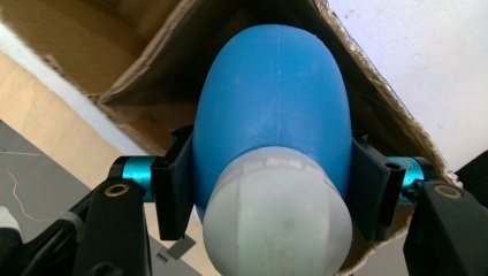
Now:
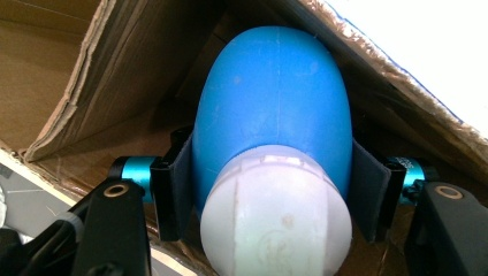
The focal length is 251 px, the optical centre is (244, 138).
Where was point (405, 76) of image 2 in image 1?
[384, 83]
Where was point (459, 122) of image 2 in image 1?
[412, 118]
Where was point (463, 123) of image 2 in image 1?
[413, 119]
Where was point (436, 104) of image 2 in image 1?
[400, 104]
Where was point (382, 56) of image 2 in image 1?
[372, 68]
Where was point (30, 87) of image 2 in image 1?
[84, 45]
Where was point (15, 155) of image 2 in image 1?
[90, 97]
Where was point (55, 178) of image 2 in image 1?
[118, 120]
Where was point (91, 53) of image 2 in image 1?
[171, 29]
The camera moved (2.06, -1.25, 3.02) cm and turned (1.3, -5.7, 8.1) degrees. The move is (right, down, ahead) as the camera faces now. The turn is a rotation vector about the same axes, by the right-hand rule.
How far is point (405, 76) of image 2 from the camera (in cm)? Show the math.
Match in image 1: (384, 83)
Lens distortion: small
With the camera's turn undone = (384, 83) rotated by (-1.3, 5.7, -8.1) degrees = (408, 64)
Disparity in y = 64 − 76 = -12 px
Pixels from centre = 64 − 138 = -74 px
Depth = (focal length × move down − pixels from centre × move ahead) ÷ disparity = (251 × (-1.25) − (-74) × 3.02) ÷ (-12) = (-313.75 − (-223.48)) ÷ (-12) = -90.27 ÷ (-12) = 7.5 cm
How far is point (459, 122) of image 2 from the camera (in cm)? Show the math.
Match in image 1: (412, 118)
Lens distortion: small
With the camera's turn undone = (412, 118) rotated by (-1.3, 5.7, -8.1) degrees = (446, 95)
Disparity in y = 95 − 122 = -27 px
Pixels from centre = 95 − 138 = -43 px
Depth = (focal length × move down − pixels from centre × move ahead) ÷ disparity = (251 × (-1.25) − (-43) × 3.02) ÷ (-27) = (-313.75 − (-129.86)) ÷ (-27) = -183.89 ÷ (-27) = 6.8 cm
